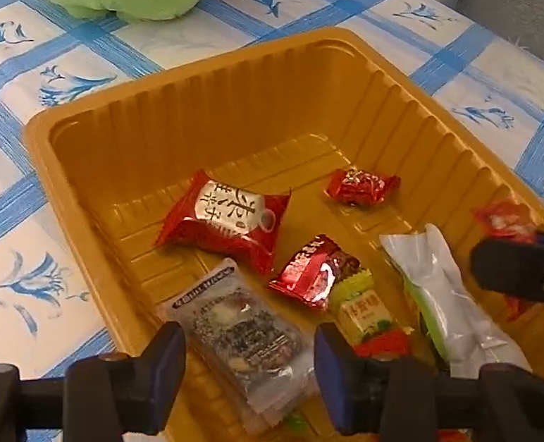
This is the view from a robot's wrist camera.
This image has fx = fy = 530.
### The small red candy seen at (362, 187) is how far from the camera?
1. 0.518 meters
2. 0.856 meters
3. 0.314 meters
3.

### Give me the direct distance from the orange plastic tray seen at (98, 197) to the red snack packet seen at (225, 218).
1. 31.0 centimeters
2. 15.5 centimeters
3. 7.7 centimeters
3.

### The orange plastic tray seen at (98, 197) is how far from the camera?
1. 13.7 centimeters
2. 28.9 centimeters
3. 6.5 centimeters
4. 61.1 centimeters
2.

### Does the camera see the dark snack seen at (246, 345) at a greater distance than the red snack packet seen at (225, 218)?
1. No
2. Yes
1.

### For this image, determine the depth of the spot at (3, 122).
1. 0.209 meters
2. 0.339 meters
2.

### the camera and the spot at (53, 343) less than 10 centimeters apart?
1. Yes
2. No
2.

